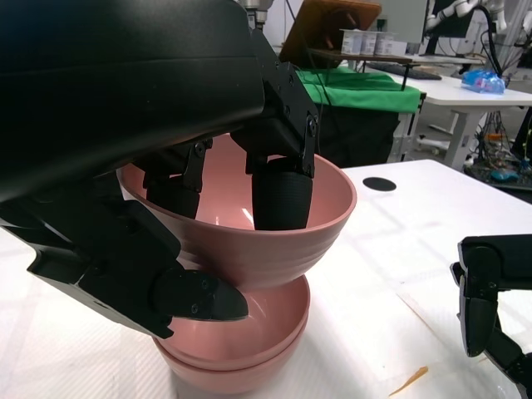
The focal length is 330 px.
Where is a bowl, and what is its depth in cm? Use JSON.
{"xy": [209, 345], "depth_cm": 25.9}
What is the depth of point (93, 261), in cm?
7.9
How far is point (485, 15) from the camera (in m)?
2.307
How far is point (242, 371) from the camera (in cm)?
20.1
